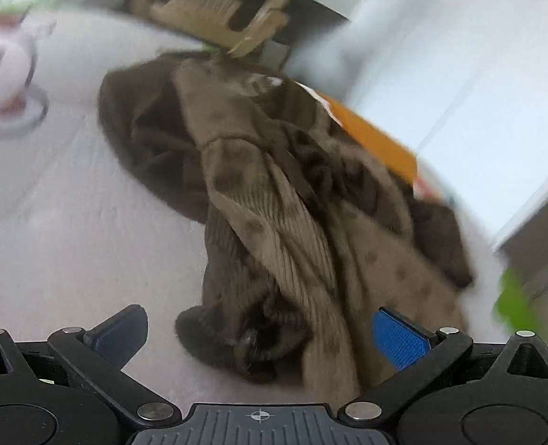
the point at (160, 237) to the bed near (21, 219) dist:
8.9 cm
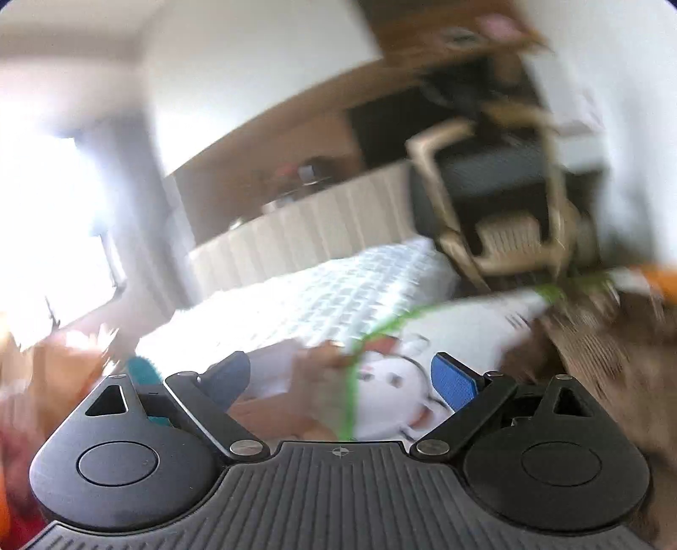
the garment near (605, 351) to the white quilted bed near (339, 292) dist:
70.8 cm
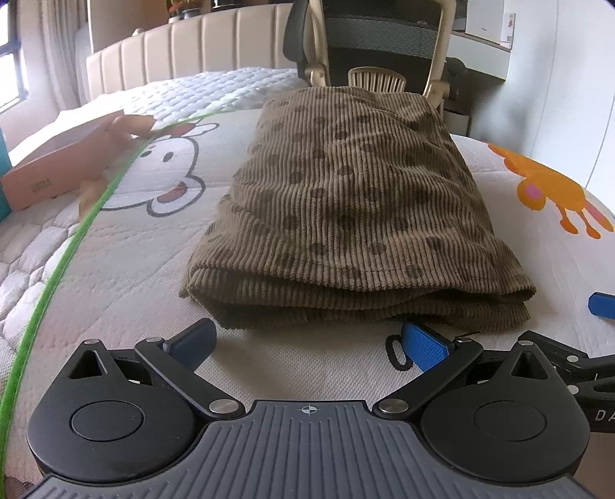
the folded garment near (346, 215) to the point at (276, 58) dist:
131.4 cm
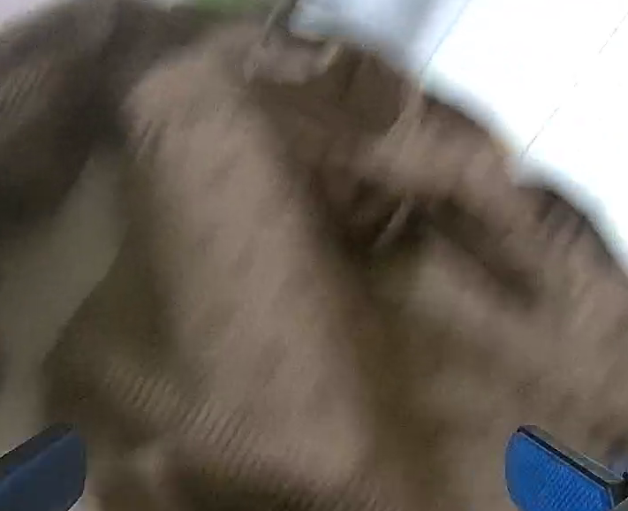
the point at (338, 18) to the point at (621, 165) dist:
99.4 cm
